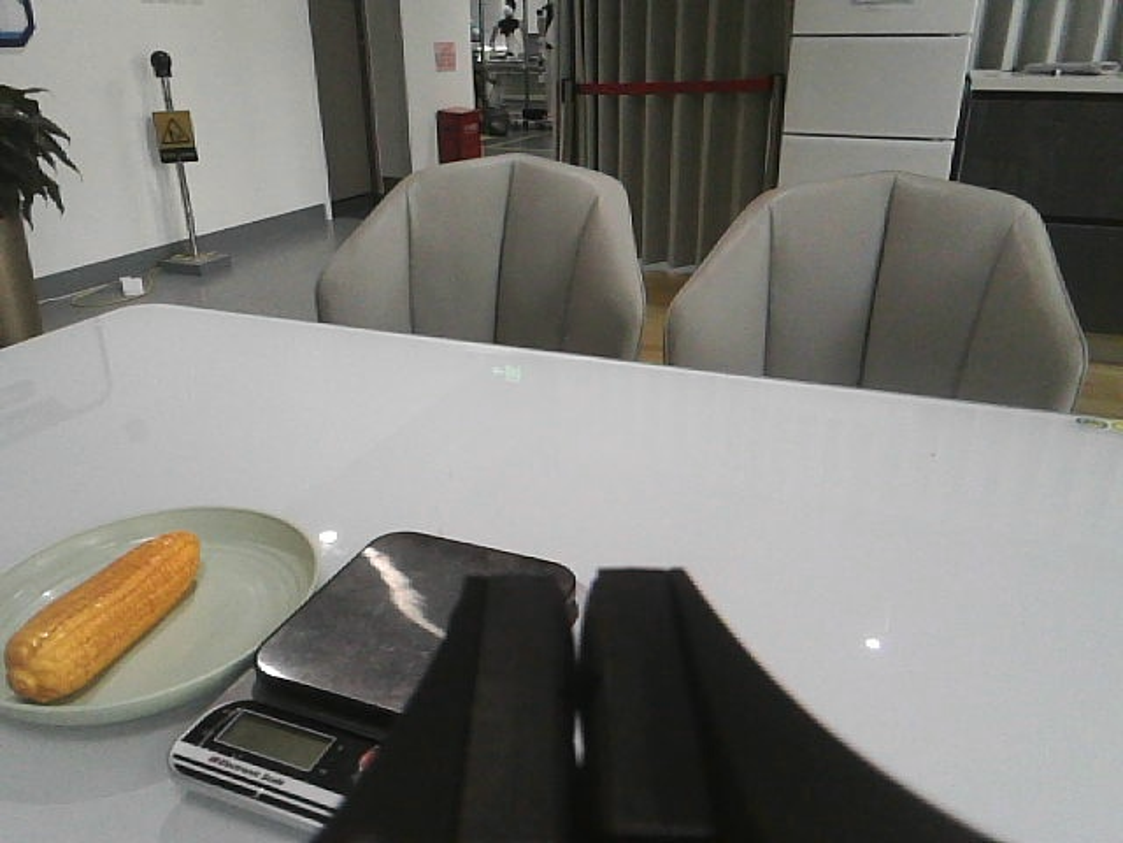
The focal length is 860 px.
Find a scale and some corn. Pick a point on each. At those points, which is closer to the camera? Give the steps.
Scale: pixel (283, 754), depth ≈ 40.4 cm
Corn: pixel (79, 633), depth ≈ 46.0 cm
Depths: 40.4 < 46.0
Closer to the camera: scale
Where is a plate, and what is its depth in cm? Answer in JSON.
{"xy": [258, 561], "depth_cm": 57.3}
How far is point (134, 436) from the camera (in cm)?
78.4
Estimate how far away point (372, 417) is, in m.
0.823
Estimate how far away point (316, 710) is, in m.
0.425
